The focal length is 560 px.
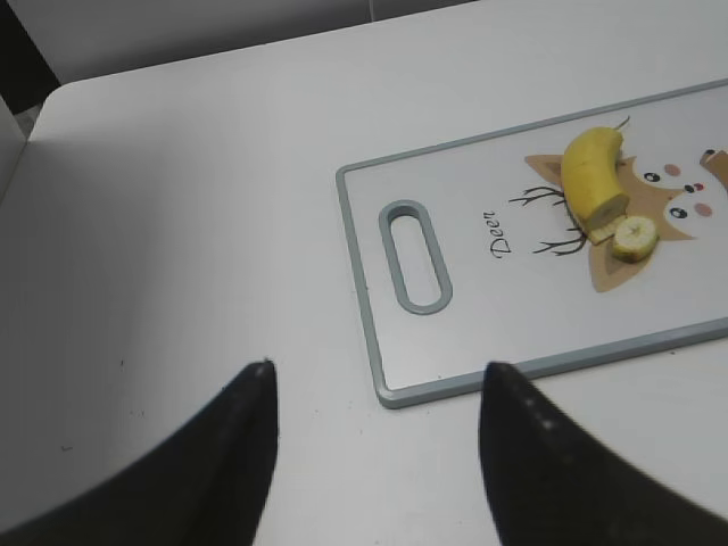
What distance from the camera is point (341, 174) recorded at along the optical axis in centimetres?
46.8

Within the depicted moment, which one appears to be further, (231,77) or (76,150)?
(231,77)

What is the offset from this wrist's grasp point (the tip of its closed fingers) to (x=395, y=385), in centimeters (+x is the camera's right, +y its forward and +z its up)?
(1.5, 22.5, -4.7)

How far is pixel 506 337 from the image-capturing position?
1.167 feet

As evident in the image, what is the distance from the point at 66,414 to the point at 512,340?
29.2 centimetres

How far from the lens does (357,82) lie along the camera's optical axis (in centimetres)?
55.7

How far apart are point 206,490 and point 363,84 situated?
519mm

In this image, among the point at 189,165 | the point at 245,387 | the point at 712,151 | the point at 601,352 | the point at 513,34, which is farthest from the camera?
the point at 513,34

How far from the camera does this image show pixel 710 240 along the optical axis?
0.382 metres

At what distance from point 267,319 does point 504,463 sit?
30.8cm

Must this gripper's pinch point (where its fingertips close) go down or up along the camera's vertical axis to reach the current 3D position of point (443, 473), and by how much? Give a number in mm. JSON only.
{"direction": "down", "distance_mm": 89}

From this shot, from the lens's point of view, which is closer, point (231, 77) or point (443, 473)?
point (443, 473)

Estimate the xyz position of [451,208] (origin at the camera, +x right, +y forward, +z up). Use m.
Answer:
(0.064, 0.430, 0.037)

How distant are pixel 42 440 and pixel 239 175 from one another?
9.82 inches

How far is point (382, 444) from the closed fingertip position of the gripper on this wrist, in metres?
0.223

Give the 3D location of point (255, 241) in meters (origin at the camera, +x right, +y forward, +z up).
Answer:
(-0.089, 0.441, 0.012)

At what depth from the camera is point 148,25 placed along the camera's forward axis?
60.2 cm

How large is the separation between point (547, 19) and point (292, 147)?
0.303m

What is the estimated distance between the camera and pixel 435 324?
0.368 metres

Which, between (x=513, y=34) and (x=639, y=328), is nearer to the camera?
(x=639, y=328)

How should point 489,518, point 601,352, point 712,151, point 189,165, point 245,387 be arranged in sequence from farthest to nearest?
point 189,165 → point 712,151 → point 601,352 → point 489,518 → point 245,387

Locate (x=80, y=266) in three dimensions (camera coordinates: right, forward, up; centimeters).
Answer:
(-22.8, 44.5, -0.8)

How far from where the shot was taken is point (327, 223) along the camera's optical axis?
0.444m

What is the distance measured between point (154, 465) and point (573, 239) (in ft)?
1.198

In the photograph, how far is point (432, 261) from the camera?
0.402m

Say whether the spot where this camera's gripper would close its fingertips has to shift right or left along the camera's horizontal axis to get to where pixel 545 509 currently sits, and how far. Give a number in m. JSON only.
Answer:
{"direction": "right", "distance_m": 0.023}

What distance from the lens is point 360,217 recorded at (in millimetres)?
437
